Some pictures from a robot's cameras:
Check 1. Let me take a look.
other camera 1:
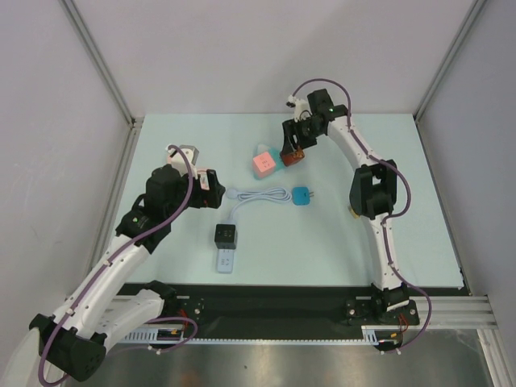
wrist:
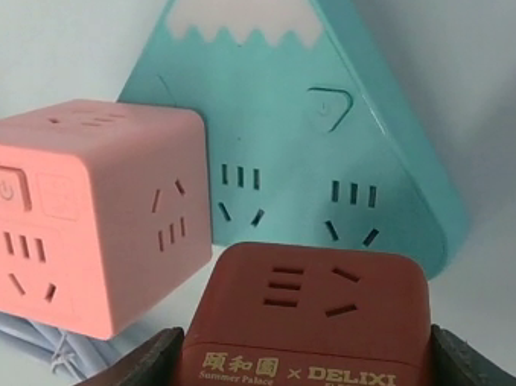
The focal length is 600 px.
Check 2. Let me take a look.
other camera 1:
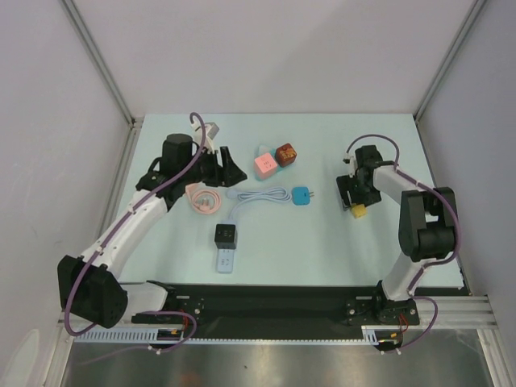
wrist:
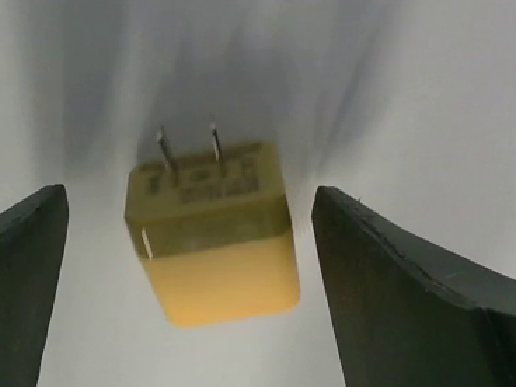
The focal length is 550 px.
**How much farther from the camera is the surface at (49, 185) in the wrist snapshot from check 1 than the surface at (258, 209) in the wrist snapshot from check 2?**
1.7 in.

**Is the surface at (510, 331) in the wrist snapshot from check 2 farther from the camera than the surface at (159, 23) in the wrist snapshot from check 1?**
No.

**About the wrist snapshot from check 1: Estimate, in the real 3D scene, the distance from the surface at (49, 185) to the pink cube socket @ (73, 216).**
Approx. 0.4 in.

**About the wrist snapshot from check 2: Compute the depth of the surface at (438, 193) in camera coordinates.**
Approx. 7.6 in.

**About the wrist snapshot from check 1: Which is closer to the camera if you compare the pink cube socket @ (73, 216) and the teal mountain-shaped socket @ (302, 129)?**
The pink cube socket.

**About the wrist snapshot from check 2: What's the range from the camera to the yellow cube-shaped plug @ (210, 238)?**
Approx. 5.3 in.

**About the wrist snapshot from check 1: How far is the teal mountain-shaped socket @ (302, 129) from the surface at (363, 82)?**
Approx. 1.0 in.

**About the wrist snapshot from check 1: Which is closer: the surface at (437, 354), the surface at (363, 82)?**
The surface at (437, 354).

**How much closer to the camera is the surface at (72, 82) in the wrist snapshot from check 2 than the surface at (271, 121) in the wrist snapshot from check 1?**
2.3 in.

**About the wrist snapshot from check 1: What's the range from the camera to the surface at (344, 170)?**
Approx. 7.8 in.

